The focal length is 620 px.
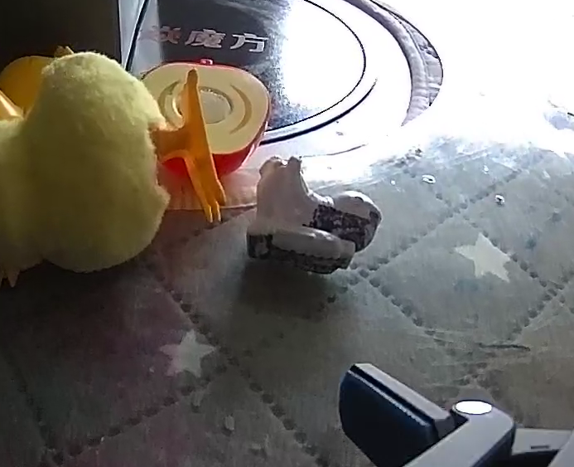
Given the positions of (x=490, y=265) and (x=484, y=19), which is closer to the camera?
(x=490, y=265)

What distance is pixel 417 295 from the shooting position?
8.09 inches

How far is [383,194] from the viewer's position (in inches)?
9.63

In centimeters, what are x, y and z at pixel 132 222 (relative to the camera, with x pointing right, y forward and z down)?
(-4.3, 16.9, -0.3)

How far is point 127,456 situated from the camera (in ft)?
0.486

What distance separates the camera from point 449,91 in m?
0.322

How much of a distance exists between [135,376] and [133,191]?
0.052m

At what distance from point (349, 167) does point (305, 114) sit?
0.050 metres

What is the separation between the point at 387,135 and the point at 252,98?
0.073m

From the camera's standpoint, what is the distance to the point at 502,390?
0.592ft

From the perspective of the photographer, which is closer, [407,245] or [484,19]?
[407,245]

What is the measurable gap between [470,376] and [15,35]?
234mm

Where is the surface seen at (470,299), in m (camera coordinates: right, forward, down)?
(0.065, 0.207, 0.023)

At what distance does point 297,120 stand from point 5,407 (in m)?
0.186

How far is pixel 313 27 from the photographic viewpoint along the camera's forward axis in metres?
0.372

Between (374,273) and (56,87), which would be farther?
(374,273)

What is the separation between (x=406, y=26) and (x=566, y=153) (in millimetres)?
148

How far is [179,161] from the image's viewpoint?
0.182 metres

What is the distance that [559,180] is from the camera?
10.66 inches

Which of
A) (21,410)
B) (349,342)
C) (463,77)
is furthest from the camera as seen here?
(463,77)

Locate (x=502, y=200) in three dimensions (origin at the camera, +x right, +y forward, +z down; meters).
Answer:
(0.093, 0.252, -0.013)

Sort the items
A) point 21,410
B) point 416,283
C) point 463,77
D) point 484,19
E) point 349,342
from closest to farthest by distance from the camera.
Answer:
point 21,410 → point 349,342 → point 416,283 → point 463,77 → point 484,19

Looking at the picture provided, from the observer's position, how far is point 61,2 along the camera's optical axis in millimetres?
244
